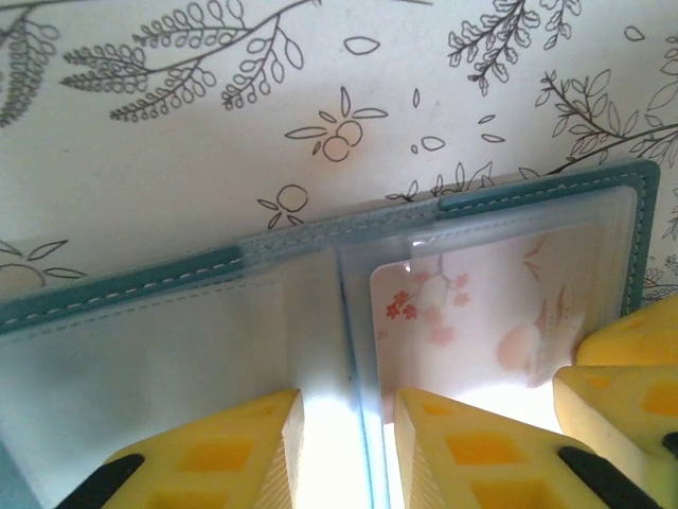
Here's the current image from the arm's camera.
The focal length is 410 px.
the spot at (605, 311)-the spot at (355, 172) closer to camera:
the spot at (355, 172)
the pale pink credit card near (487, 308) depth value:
95 millimeters
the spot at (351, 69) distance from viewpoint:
76 millimeters
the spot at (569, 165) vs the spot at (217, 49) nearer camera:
the spot at (217, 49)
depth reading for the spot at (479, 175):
90 millimeters
